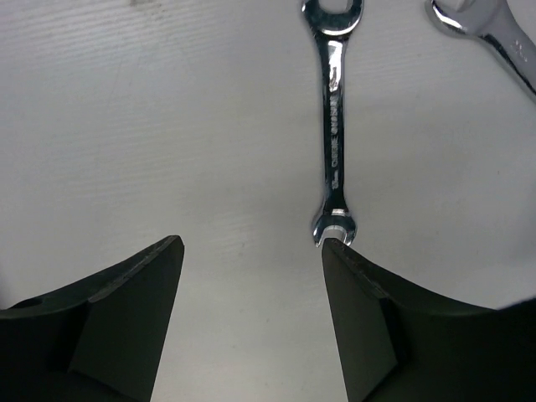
1. After a 4.7 cm push forward along its pointing axis, is the end effector still shy of the small wrench at (333, 125)?
1: Yes
2: No
1
2. Looking at the image, how far left or right of the fingertips is the small wrench at (333, 125)?
1: left 5.1 cm
2: right 5.1 cm
2
